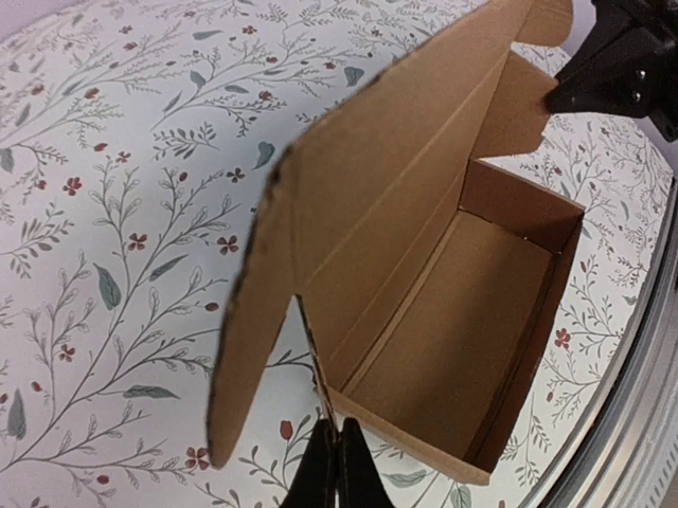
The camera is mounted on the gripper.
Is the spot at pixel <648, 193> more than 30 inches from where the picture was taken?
no

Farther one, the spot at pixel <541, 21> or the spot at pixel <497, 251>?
spot at pixel <497, 251>

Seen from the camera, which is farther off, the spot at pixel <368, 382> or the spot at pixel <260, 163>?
spot at pixel <260, 163>

